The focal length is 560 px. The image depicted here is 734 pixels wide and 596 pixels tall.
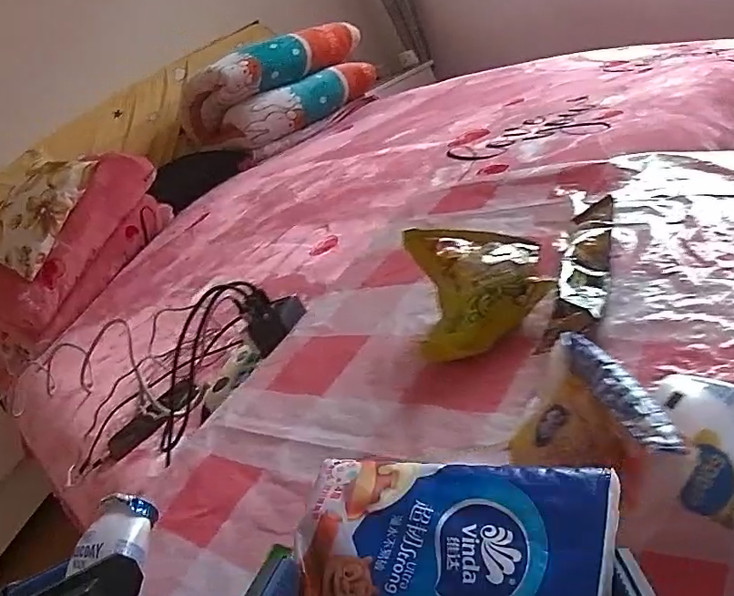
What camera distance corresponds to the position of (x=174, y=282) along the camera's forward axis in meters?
1.18

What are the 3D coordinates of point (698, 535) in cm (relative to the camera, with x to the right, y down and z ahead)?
(10.5, 7.2, 14.3)

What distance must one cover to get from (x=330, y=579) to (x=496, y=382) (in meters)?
0.17

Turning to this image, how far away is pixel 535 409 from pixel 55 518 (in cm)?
183.1

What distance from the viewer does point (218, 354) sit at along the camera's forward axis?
2.346ft

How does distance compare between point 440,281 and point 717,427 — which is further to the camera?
point 440,281

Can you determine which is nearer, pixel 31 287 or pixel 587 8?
pixel 31 287

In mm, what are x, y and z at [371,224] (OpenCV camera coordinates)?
(4, -111, 846)

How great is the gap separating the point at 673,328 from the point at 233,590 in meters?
0.23

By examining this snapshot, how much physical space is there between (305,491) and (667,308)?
196 millimetres

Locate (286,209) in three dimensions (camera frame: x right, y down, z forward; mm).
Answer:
(-172, -191, 1176)

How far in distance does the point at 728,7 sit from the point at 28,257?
8.850 feet

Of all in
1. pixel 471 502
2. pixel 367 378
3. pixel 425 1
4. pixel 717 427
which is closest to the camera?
pixel 471 502

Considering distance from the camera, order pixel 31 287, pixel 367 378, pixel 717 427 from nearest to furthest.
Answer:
pixel 717 427 → pixel 367 378 → pixel 31 287

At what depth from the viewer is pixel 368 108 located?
208.0 centimetres

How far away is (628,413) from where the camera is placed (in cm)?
14.7

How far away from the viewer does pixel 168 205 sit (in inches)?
70.27

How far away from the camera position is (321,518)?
0.389 ft

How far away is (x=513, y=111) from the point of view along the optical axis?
1091 mm

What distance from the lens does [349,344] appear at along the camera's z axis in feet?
1.16

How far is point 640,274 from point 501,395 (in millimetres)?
109

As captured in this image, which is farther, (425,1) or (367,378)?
(425,1)

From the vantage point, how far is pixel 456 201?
1.580 feet
